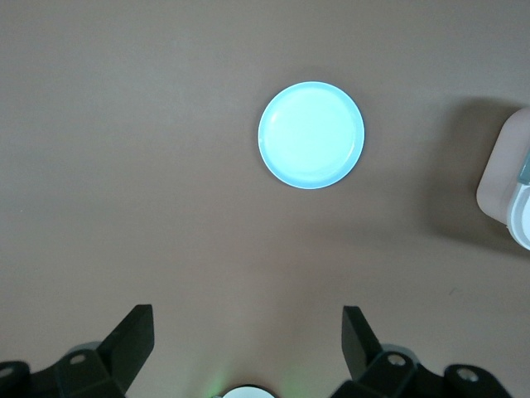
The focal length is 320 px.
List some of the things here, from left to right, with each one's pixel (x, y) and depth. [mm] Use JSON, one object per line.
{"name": "light blue plate", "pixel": [311, 134], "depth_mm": 577}
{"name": "white plastic container", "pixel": [503, 188], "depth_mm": 483}

